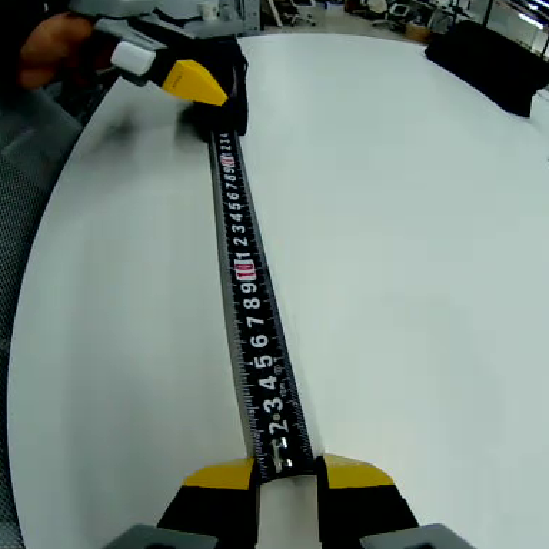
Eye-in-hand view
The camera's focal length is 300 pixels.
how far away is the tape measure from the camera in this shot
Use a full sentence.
Relative to the camera, the tape measure sits at a depth of 5.3 inches.
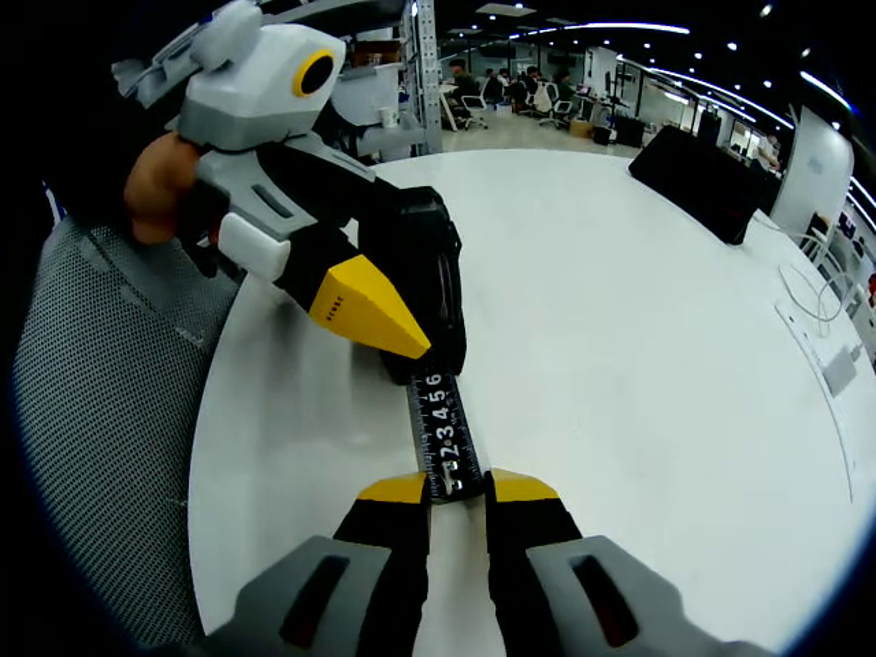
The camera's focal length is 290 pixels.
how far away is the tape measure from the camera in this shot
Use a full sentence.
Relative to the camera, the tape measure sits at a depth of 4.9 inches.
